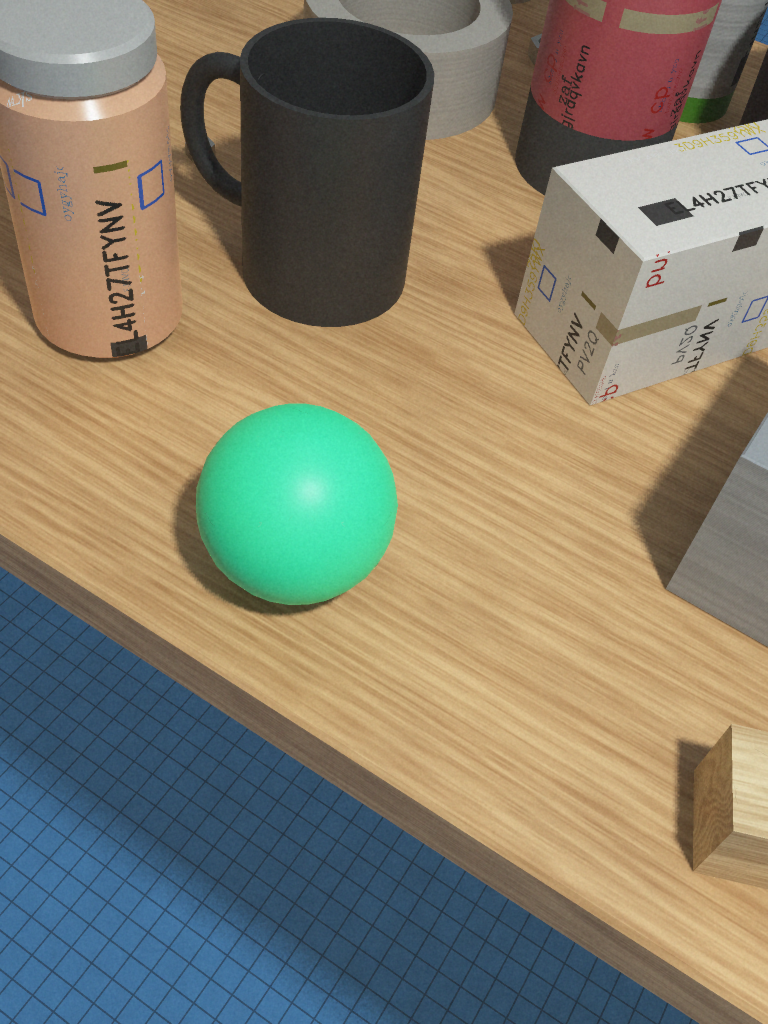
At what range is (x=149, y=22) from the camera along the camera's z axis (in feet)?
1.104

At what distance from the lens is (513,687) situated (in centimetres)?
34.4

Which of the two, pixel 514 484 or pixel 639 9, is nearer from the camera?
pixel 514 484

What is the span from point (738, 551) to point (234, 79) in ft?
0.881

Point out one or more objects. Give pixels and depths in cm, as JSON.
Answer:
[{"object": "ball", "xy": [296, 504], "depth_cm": 30.7}, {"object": "mug", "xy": [321, 166], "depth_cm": 38.3}]

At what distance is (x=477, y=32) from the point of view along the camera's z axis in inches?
20.58

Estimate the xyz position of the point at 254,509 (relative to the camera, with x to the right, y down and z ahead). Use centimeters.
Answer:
(-3.9, -0.1, 30.9)

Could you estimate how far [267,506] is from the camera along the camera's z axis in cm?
30.8

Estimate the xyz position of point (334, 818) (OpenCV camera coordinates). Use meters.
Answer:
(-0.053, 0.326, 1.088)

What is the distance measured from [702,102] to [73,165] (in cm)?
38.0

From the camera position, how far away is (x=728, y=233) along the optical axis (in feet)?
1.268

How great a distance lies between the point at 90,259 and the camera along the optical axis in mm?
374

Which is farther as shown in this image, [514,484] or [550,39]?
[550,39]

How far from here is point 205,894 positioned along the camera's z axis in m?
1.026

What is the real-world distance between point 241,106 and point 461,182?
160 millimetres

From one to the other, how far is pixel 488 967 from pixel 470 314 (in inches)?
30.41

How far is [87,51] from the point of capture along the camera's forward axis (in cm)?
32.1

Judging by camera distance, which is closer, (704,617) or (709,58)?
(704,617)
